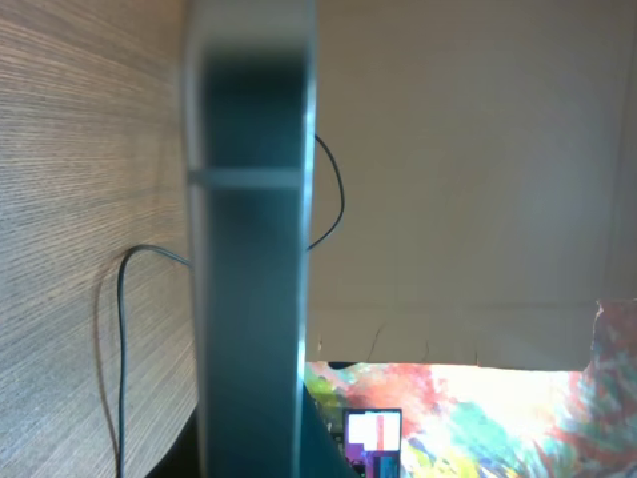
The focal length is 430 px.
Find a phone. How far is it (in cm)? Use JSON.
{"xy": [372, 425], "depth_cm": 230.2}
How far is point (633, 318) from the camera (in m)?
2.103
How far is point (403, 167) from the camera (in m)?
0.796
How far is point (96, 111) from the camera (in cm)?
28.4
